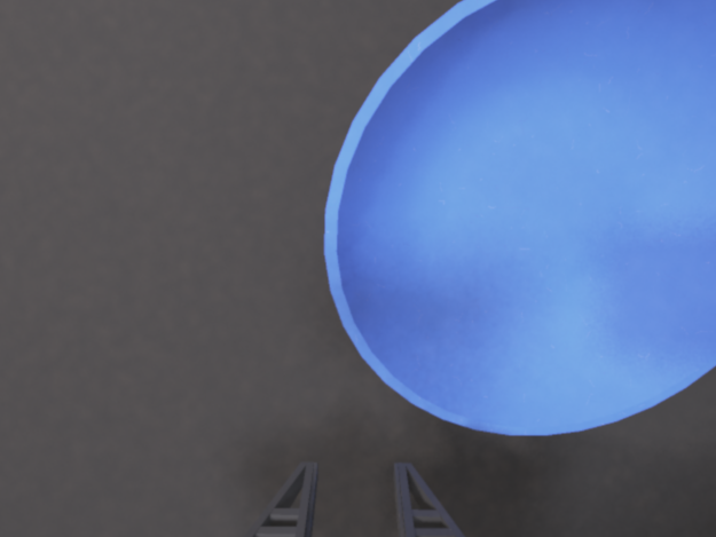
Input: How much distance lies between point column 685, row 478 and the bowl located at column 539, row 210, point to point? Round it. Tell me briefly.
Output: ~14 centimeters
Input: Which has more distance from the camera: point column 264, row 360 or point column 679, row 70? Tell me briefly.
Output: It's point column 264, row 360.
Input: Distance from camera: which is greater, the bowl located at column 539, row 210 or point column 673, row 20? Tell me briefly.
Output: It would be the bowl located at column 539, row 210.
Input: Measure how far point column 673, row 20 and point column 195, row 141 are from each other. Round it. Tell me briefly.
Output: That's roughly 12 centimeters.
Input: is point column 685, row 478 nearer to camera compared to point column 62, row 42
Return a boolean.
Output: False
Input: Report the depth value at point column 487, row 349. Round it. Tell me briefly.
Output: About 16 centimeters.
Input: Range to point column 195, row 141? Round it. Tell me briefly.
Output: 14 centimeters or so.
